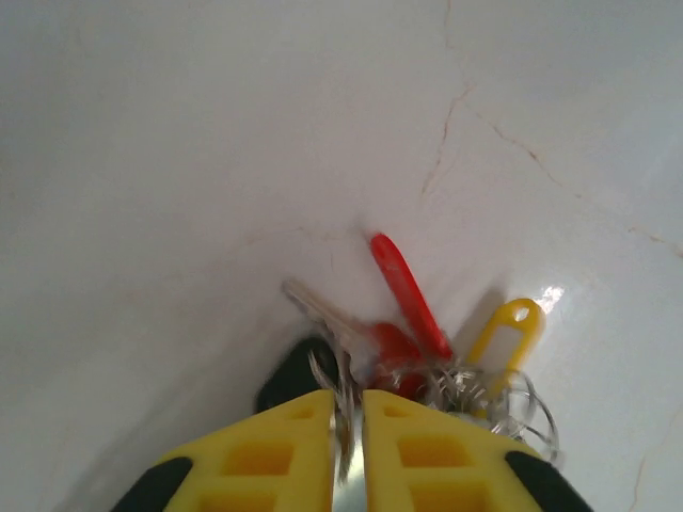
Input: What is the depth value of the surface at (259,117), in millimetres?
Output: The depth of the surface at (259,117) is 144 mm.
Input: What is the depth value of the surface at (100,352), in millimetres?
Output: The depth of the surface at (100,352) is 139 mm.
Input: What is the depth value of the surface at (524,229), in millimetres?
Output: The depth of the surface at (524,229) is 153 mm.
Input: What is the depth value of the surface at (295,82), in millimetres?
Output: The depth of the surface at (295,82) is 145 mm.
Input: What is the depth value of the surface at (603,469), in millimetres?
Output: The depth of the surface at (603,469) is 157 mm.
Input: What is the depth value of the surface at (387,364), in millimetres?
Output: The depth of the surface at (387,364) is 139 mm.
